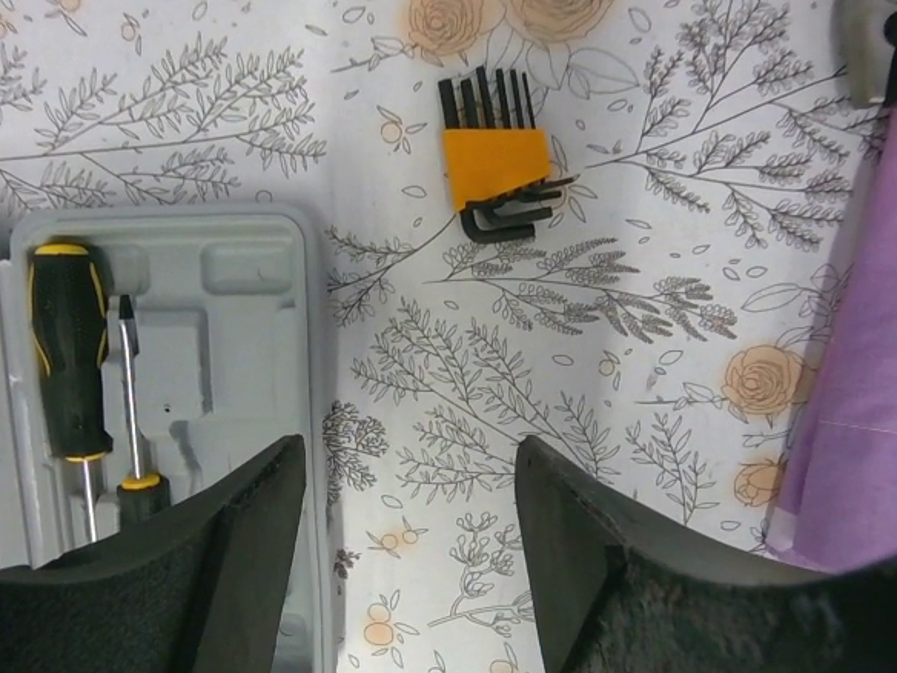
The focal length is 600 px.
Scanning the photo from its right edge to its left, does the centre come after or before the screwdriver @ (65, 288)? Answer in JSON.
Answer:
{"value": "before"}
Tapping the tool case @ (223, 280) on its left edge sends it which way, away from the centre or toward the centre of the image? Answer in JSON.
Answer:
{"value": "toward the centre"}
